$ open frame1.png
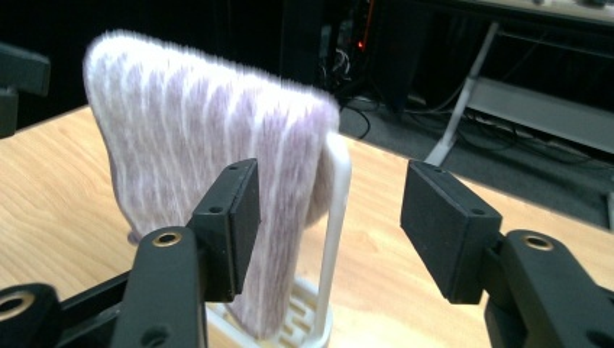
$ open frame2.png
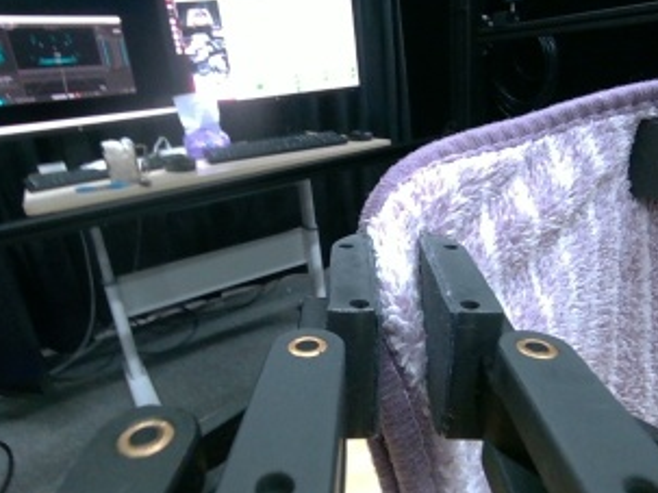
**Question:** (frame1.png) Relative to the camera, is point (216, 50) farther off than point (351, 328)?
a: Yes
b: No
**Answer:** a: Yes

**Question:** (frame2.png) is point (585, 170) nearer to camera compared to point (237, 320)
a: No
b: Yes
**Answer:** b: Yes

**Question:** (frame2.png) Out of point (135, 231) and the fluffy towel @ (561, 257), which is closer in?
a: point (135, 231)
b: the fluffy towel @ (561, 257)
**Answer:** b: the fluffy towel @ (561, 257)

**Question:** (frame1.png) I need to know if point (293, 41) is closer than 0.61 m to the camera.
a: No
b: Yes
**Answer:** a: No

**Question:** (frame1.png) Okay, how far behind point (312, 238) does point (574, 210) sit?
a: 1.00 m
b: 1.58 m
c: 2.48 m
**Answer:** a: 1.00 m

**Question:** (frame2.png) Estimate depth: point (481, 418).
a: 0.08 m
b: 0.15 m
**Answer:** a: 0.08 m

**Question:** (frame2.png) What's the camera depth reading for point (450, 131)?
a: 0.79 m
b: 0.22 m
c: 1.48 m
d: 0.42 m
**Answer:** c: 1.48 m

